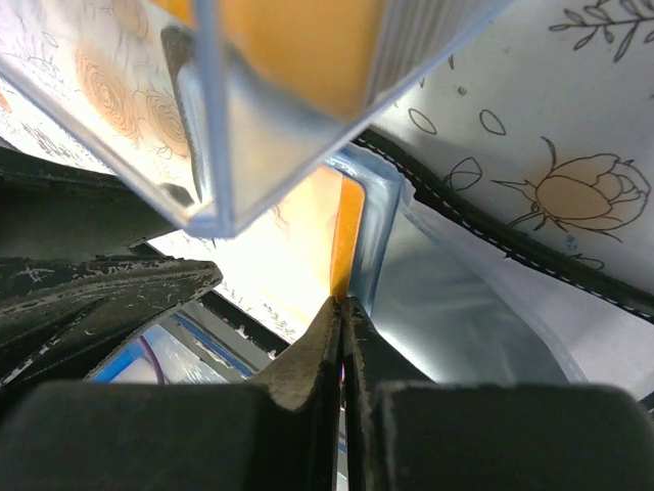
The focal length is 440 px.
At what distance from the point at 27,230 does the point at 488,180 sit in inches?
5.19

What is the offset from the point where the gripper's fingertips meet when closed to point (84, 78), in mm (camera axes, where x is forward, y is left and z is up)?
(44, 109, 91)

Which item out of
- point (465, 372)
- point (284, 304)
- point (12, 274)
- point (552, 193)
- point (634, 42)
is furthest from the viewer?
point (284, 304)

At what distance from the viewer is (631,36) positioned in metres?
0.061

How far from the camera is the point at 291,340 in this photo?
9.05 inches

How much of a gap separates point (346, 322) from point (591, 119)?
2.86 inches

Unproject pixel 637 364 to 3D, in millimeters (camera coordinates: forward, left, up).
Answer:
(91, -67, -26)

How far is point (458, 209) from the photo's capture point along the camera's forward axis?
0.099m

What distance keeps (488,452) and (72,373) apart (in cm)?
14.1

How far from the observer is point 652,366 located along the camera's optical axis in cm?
8.9

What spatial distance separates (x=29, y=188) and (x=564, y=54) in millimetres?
135

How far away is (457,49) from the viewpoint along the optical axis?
79mm

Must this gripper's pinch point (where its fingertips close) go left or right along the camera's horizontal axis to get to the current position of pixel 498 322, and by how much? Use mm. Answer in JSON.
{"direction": "right", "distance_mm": 38}

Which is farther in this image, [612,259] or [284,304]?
[284,304]

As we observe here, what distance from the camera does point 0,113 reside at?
32.7cm

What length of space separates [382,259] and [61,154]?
0.258 meters

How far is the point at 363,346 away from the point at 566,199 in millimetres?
51

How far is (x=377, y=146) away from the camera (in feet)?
0.341

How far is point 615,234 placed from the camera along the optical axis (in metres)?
0.081

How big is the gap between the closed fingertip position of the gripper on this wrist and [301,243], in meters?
0.026

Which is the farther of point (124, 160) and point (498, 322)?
point (124, 160)

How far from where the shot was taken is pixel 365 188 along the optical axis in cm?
11.0

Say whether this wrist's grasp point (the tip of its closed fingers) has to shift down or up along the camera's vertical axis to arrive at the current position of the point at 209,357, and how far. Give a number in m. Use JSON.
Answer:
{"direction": "down", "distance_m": 0.070}

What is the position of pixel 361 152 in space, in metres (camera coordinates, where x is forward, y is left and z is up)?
(0.107, -0.008, 0.022)

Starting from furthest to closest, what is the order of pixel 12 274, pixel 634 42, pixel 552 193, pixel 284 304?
pixel 284 304 > pixel 12 274 > pixel 552 193 > pixel 634 42

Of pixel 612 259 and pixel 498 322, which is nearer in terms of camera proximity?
pixel 612 259

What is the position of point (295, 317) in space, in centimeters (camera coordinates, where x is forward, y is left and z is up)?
(20.6, 1.4, -3.4)
